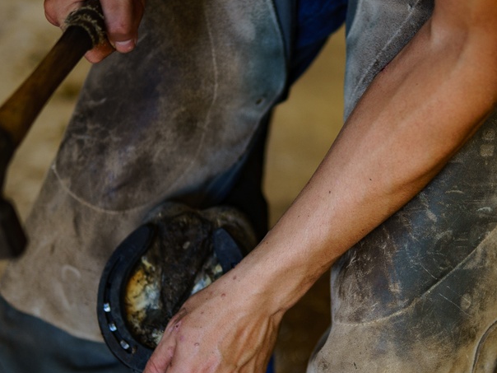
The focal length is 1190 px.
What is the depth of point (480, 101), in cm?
92.1
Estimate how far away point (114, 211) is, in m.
1.16
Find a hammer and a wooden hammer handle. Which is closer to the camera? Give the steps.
Hammer: pixel (9, 131), depth ≈ 89.1 cm
Wooden hammer handle: pixel (51, 71), depth ≈ 98.4 cm
Comparison: 89.1 < 98.4
Closer: hammer
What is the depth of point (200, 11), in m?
1.17
